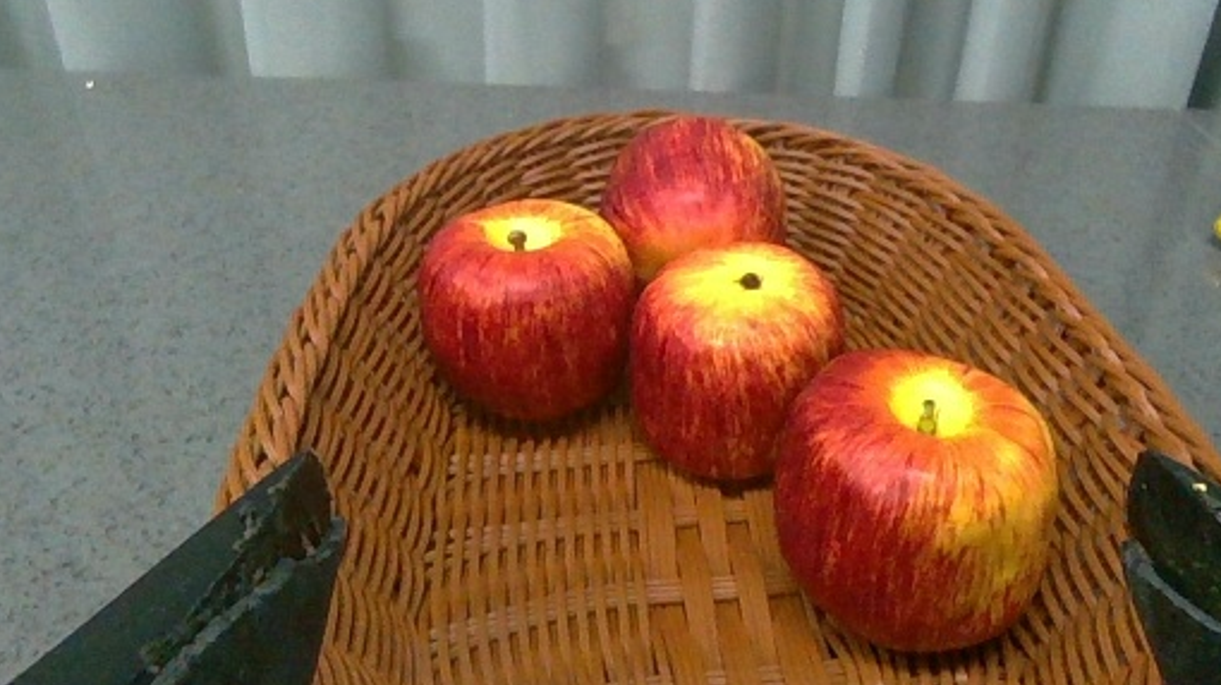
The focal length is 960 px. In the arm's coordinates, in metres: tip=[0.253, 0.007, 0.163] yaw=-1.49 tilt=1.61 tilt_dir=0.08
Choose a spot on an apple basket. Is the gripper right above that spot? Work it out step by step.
Apple basket: pixel (575, 635)
Going straight down, the gripper lands: below the image
Error right in the image ≈ -0.018 m
Error up in the image ≈ 0.097 m
Image right, in the arm's axes = (cos(yaw), sin(yaw)) = (cos(-1.49), sin(-1.49)) = (0.081, -0.997)
Image up, in the arm's axes = (-sin(yaw), cos(yaw)) = (0.997, 0.081)
Move = error right × image right + error up × image up = -0.018 × (0.081, -0.997) + 0.097 × (0.997, 0.081) = (0.095, 0.026) m
Target = tip + move = (0.253, 0.007) + (0.095, 0.026) = (0.348, 0.033) m
Distance to move = √(0.095² + 0.026²) = 0.098 m
Lined up (within 0.02 m)? 0.098 ≥ 0.02, so no
